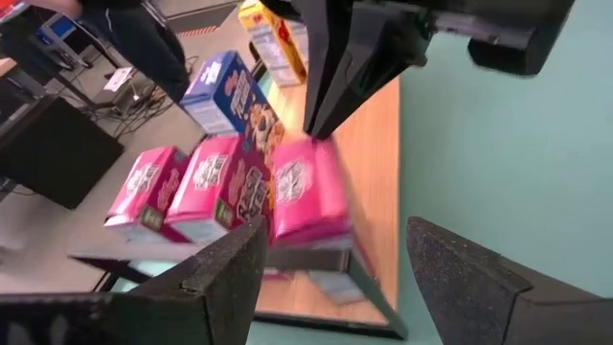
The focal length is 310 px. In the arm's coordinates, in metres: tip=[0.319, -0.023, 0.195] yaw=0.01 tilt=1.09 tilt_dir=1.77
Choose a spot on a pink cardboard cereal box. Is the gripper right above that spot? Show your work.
Pink cardboard cereal box: pixel (222, 196)
Going straight down, the gripper lands at: (361, 272)
Error right in the image: about -0.087 m
Error up in the image: about 0.067 m
Image right, in the arm's axes = (cos(yaw), sin(yaw)) = (cos(0.01), sin(0.01)) = (1.000, 0.010)
Image up, in the arm's axes = (-sin(yaw), cos(yaw)) = (-0.010, 1.000)
Move = error right * image right + error up * image up = -0.087 * (1.000, 0.010) + 0.067 * (-0.010, 1.000) = (-0.088, 0.066) m
Target = tip + move = (0.319, -0.023) + (-0.088, 0.066) = (0.231, 0.043) m
Length of the move = sqrt((-0.088)^2 + 0.066^2) = 0.110 m
Lined up (within 0.02 m)? 0.110 >= 0.02, so no
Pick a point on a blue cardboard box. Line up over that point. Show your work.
Blue cardboard box: pixel (224, 102)
Going straight down, the gripper lands at: (361, 272)
Error right in the image: about -0.117 m
Error up in the image: about 0.194 m
Image right, in the arm's axes = (cos(yaw), sin(yaw)) = (cos(0.01), sin(0.01)) = (1.000, 0.010)
Image up, in the arm's axes = (-sin(yaw), cos(yaw)) = (-0.010, 1.000)
Move = error right * image right + error up * image up = -0.117 * (1.000, 0.010) + 0.194 * (-0.010, 1.000) = (-0.119, 0.193) m
Target = tip + move = (0.319, -0.023) + (-0.119, 0.193) = (0.200, 0.170) m
Length of the move = sqrt((-0.119)^2 + 0.193^2) = 0.227 m
Lined up before moving (within 0.02 m)? 0.227 >= 0.02, so no
